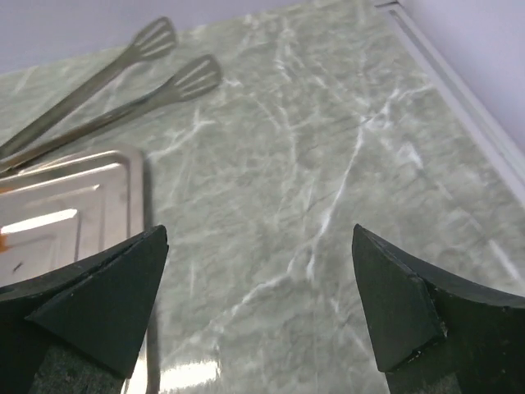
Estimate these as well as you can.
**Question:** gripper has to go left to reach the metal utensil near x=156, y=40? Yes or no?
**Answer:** Yes.

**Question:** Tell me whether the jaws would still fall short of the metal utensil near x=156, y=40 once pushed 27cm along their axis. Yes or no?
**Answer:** Yes.

